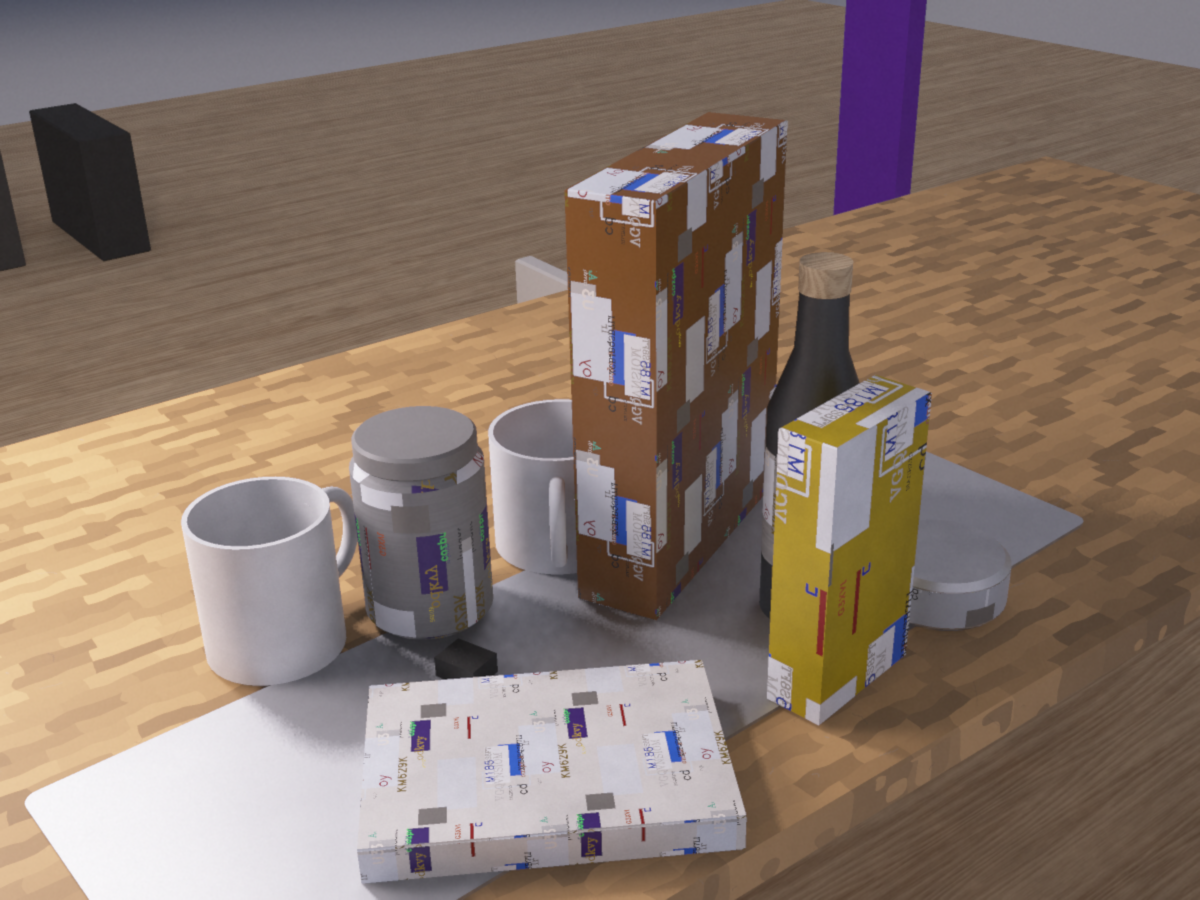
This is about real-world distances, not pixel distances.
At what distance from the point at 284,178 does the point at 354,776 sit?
11.693 ft

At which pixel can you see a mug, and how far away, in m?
(269,586), 0.782 m

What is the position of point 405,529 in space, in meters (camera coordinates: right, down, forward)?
(-0.115, 0.047, 0.807)

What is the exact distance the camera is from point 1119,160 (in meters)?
4.057

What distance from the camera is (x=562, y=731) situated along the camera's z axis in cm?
73.5

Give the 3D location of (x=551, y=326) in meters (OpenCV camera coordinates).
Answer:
(-0.046, -0.118, 1.308)

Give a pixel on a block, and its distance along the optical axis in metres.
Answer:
(465, 661), 0.806 metres

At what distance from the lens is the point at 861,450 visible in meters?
0.706

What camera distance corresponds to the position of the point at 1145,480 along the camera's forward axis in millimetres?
1016

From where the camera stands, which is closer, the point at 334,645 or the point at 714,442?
the point at 334,645

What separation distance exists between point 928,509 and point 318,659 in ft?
1.451

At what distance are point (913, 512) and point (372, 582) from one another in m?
0.327

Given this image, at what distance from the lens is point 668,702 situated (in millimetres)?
755

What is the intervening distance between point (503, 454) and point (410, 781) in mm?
253

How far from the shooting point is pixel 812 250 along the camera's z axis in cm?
148.6

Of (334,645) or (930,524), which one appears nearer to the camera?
(334,645)

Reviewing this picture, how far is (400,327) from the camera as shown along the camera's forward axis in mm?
3008

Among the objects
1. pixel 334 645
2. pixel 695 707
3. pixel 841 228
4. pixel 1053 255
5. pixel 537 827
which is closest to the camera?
pixel 537 827

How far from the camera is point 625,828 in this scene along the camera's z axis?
0.670 meters
